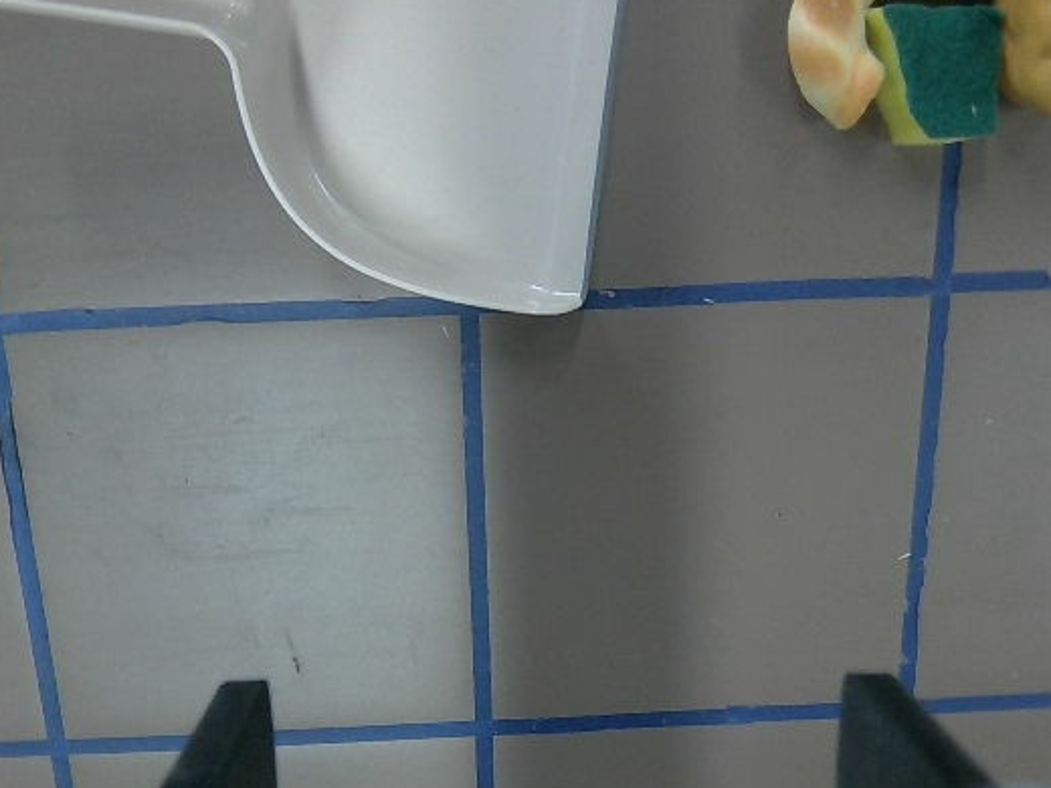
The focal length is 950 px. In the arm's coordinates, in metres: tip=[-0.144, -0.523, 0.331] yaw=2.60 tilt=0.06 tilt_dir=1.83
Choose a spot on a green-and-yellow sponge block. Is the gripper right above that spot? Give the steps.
Green-and-yellow sponge block: pixel (940, 53)
Spot straight below the gripper: (498, 372)
Offset right in the image ≈ 0.203 m
Offset up in the image ≈ 0.144 m
Image right, in the arm's axes = (cos(yaw), sin(yaw)) = (cos(2.60), sin(2.60)) = (-0.857, 0.516)
Image up, in the arm's axes = (-sin(yaw), cos(yaw)) = (-0.516, -0.857)
Move = offset right × image right + offset up × image up = 0.203 × (-0.857, 0.516) + 0.144 × (-0.516, -0.857) = (-0.248, -0.019) m
Target = tip + move = (-0.144, -0.523) + (-0.248, -0.019) = (-0.392, -0.542) m
Distance to move = √((-0.248)² + (-0.019)²) = 0.249 m
Lined up (within 0.02 m)? 0.249 ≥ 0.02, so no
